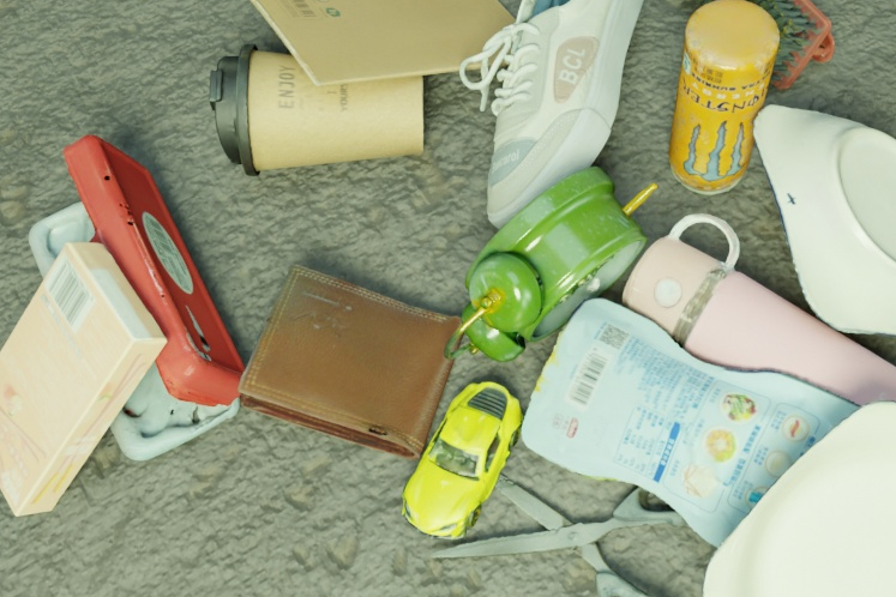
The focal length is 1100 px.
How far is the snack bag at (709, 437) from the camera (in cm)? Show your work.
Edges: (547, 356), (783, 474)
True size across the view ≈ 15.8 cm
Size in pixels = √((783 - 547)² + (474 - 356)²) = 264 px
Depth = focal length · true size / size in pixels = 1100 · 15.8 / 264 = 65.8 cm
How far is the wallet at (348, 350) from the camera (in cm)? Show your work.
Edges: (262, 331), (444, 391)
True size across the view ≈ 12.2 cm
Size in pixels = √((444 - 262)² + (391 - 331)²) = 192 px
Depth = focal length · true size / size in pixels = 1100 · 12.2 / 192 = 69.9 cm
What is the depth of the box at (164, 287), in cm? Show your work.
Edges: (64, 148), (201, 435)
True size across the view ≈ 20.8 cm
Size in pixels = √((201 - 64)² + (435 - 148)²) = 318 px
Depth = focal length · true size / size in pixels = 1100 · 20.8 / 318 = 71.9 cm
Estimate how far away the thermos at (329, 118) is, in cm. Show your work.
Edges: (213, 114), (423, 89)
True size across the view ≈ 15.0 cm
Size in pixels = √((423 - 213)² + (114 - 89)²) = 211 px
Depth = focal length · true size / size in pixels = 1100 · 15.0 / 211 = 78.2 cm
